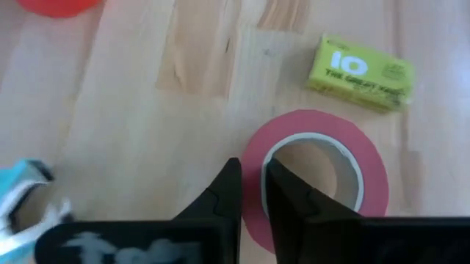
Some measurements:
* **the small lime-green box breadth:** 1.2 in
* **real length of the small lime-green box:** 2.1 in
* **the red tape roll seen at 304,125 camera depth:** 4.1 in
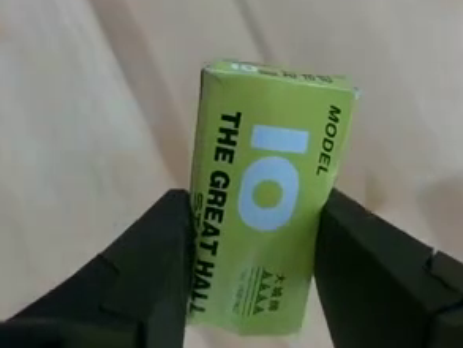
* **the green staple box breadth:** 0.9 in
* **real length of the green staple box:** 2.0 in
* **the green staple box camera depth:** 3.5 in
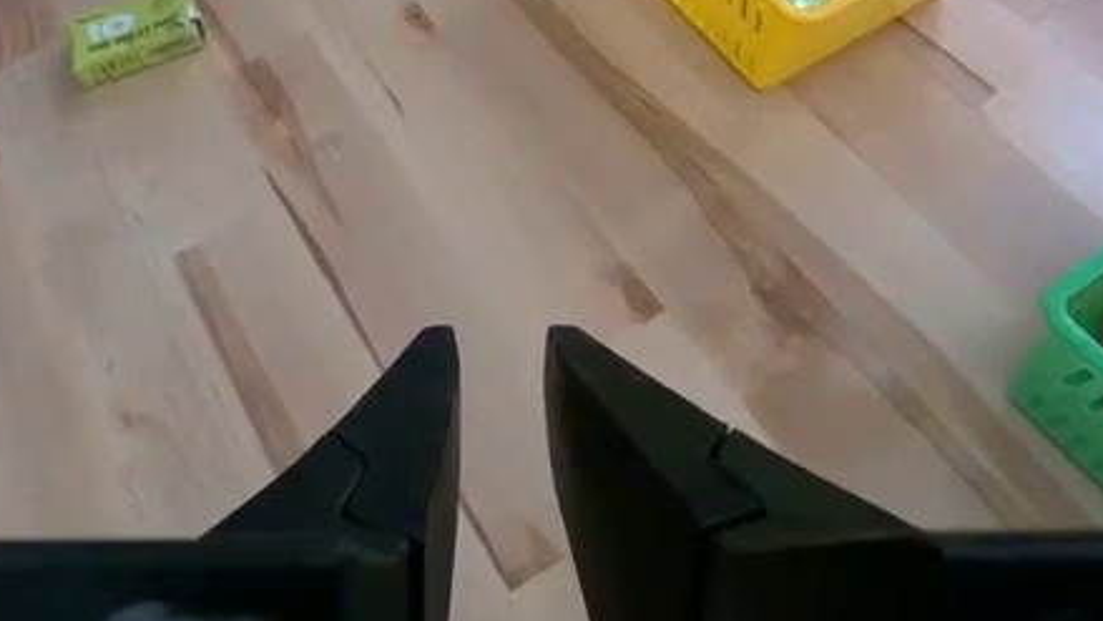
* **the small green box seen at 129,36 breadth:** 1.1 in
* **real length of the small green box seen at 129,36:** 2.1 in
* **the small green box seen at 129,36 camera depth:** 12.9 in
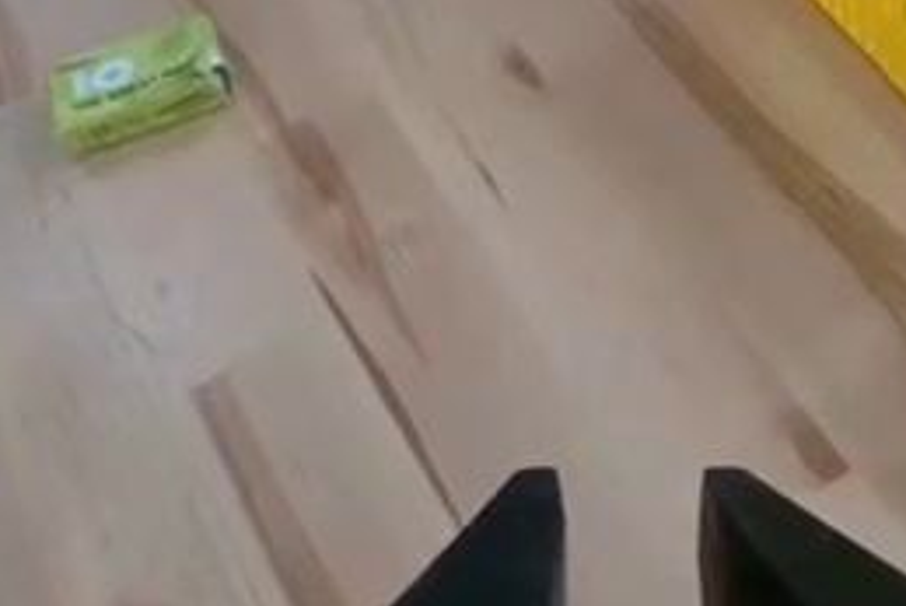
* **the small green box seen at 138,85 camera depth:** 13.2 in
